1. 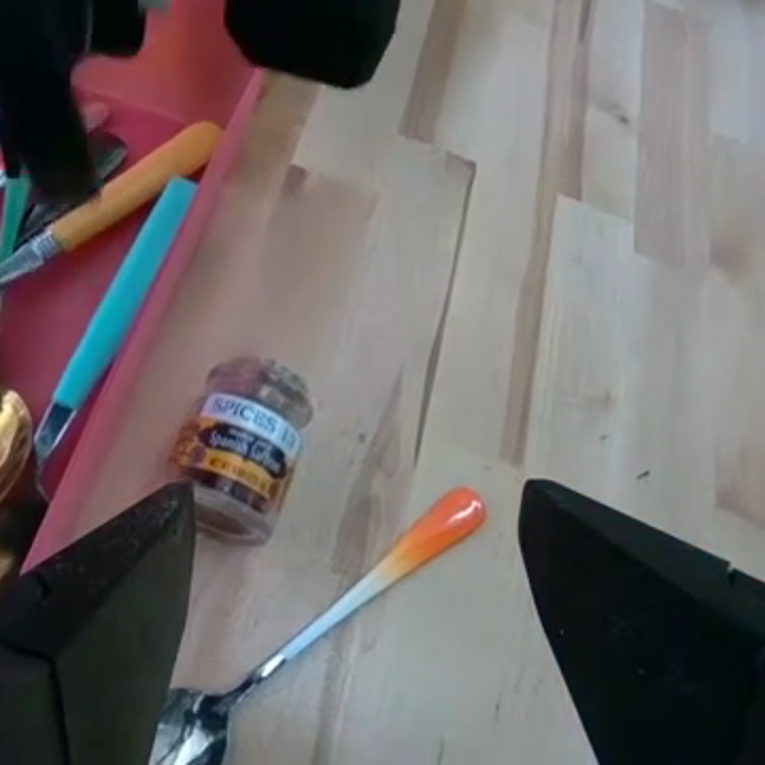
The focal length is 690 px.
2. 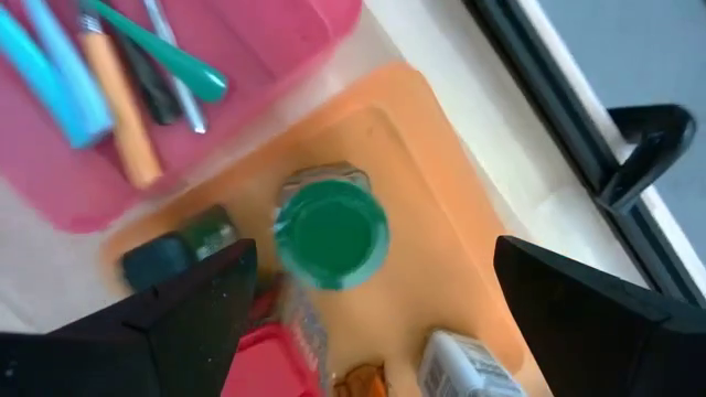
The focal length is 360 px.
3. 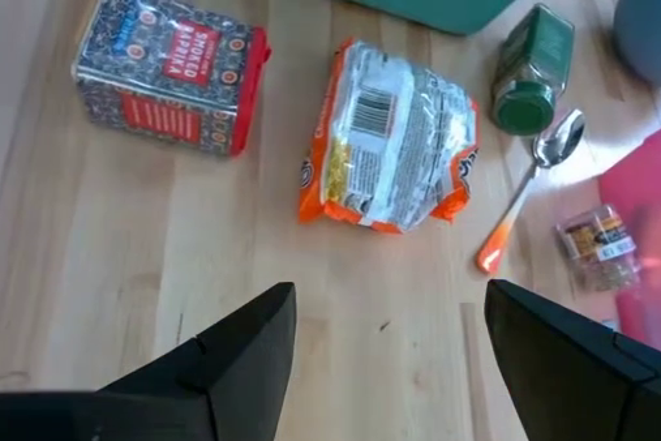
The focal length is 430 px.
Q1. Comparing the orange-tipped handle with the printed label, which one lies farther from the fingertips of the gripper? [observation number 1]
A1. the orange-tipped handle

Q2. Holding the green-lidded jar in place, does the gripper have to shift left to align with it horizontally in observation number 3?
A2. no

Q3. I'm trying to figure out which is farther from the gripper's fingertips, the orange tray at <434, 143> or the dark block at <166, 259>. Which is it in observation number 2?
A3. the orange tray

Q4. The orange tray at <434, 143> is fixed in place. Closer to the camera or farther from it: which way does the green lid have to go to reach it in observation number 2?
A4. farther

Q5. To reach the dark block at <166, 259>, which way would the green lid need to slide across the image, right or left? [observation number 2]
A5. left

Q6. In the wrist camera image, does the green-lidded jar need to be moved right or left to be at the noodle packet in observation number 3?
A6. left

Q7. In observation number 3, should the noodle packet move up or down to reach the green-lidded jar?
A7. up

